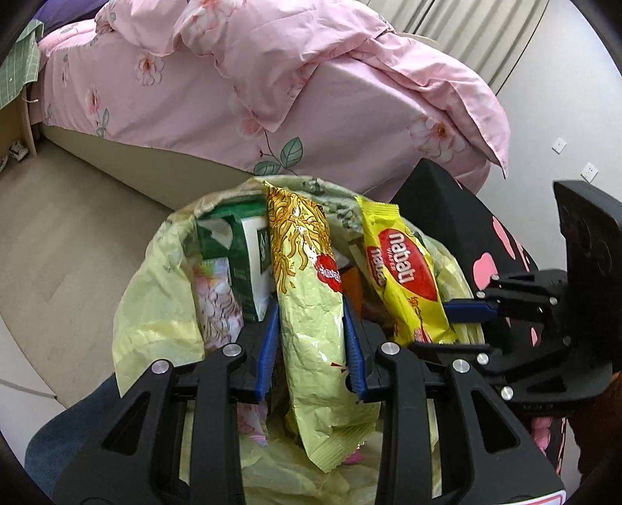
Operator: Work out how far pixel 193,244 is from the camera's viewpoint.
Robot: 4.6 in
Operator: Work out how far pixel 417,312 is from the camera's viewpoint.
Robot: 5.4 in
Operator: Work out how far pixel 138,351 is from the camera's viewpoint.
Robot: 3.1 in
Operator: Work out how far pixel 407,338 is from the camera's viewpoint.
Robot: 5.1 in
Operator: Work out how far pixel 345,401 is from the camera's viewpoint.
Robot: 3.4 in
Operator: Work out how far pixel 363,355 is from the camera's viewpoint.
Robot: 3.0 in
